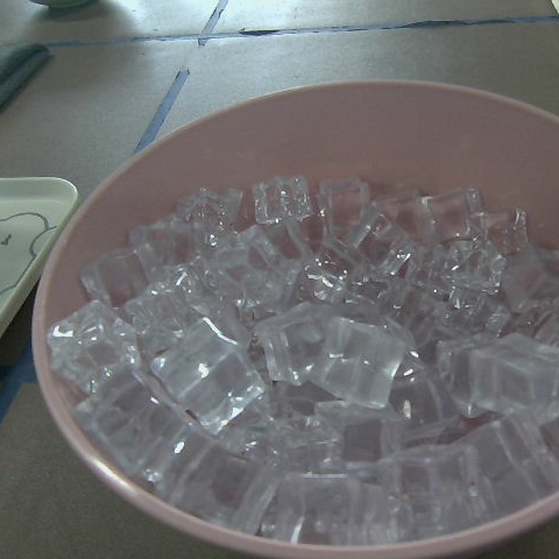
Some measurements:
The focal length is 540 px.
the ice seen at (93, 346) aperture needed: 27 millimeters.
